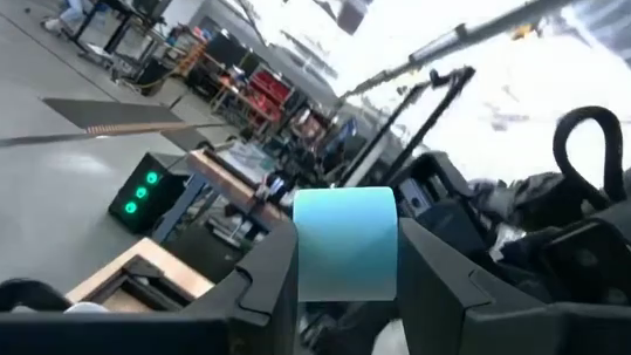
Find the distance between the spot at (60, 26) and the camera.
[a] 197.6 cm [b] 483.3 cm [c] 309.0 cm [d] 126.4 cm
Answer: b
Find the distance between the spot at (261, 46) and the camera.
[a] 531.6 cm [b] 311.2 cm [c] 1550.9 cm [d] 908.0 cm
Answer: a
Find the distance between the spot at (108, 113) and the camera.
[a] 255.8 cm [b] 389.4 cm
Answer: b
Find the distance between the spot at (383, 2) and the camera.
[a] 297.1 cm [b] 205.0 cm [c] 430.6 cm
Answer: c
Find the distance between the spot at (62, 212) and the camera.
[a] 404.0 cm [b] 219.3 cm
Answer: b
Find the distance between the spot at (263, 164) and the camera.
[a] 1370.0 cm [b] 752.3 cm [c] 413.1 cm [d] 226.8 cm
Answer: d
